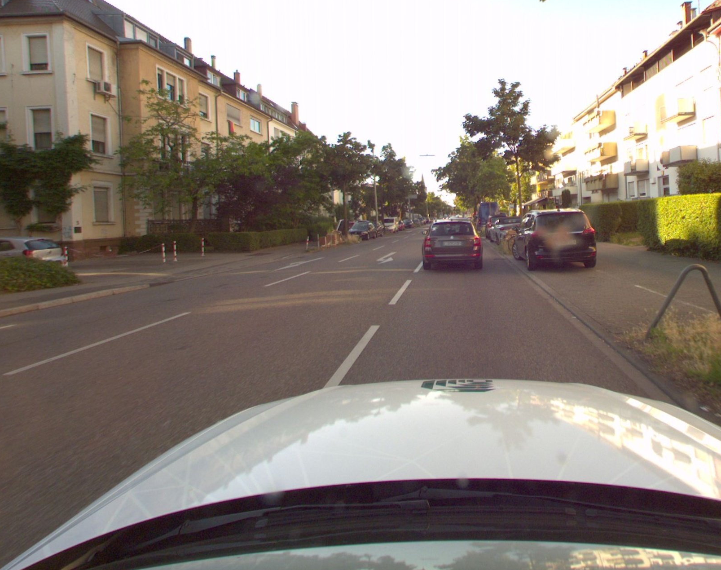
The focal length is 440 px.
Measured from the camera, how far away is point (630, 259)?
1148 cm

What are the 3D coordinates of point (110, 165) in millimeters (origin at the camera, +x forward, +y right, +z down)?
(26577, -13275, -6643)

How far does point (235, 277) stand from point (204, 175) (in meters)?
14.2

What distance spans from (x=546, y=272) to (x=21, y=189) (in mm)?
25640

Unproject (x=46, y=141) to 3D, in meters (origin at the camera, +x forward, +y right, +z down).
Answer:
(22.59, -13.96, -6.70)

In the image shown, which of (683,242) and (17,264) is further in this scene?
(17,264)

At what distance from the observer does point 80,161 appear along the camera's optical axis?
2375cm

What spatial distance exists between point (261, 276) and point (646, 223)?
12.4 metres

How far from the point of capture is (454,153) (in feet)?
162

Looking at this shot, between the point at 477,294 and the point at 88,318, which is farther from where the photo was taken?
the point at 88,318

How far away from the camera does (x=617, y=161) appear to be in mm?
33255

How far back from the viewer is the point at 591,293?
745 centimetres

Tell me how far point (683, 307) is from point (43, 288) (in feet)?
52.4

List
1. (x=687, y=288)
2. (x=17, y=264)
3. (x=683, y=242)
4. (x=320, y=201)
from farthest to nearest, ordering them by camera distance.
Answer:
1. (x=320, y=201)
2. (x=17, y=264)
3. (x=683, y=242)
4. (x=687, y=288)

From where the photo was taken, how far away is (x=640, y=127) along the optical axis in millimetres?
26878

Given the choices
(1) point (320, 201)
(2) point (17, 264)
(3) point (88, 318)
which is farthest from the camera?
(1) point (320, 201)

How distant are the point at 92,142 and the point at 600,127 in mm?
36767

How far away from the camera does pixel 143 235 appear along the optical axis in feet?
87.9

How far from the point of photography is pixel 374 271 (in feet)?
41.4

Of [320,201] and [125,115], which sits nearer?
[125,115]

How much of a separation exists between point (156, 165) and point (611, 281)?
26471 millimetres

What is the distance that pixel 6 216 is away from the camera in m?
25.3

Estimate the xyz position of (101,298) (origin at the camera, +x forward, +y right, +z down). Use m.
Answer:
(12.51, -6.13, 0.17)
